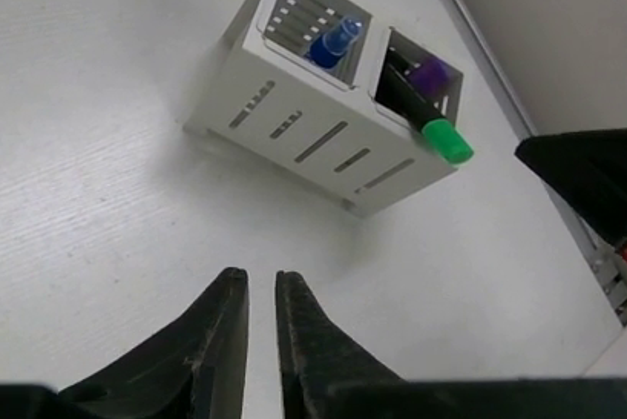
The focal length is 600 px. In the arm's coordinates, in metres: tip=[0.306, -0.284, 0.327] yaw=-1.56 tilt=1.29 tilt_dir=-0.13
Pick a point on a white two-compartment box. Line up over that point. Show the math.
White two-compartment box: pixel (315, 122)
Spot straight below the gripper: (76, 388)
Gap right in the picture ≈ 0.139 m
Gap up in the picture ≈ 0.193 m
Picture right, in the arm's axes = (cos(yaw), sin(yaw)) = (cos(-1.56), sin(-1.56)) = (0.011, -1.000)
Picture up, in the arm's axes = (-sin(yaw), cos(yaw)) = (1.000, 0.011)
Move = gap right * picture right + gap up * picture up = 0.139 * (0.011, -1.000) + 0.193 * (1.000, 0.011) = (0.195, -0.137) m
New position = tip + move = (0.306, -0.284) + (0.195, -0.137) = (0.501, -0.421) m
Distance to move = sqrt(0.195^2 + (-0.137)^2) = 0.238 m
Lined up to begin with (within 0.02 m)? 0.238 >= 0.02, so no
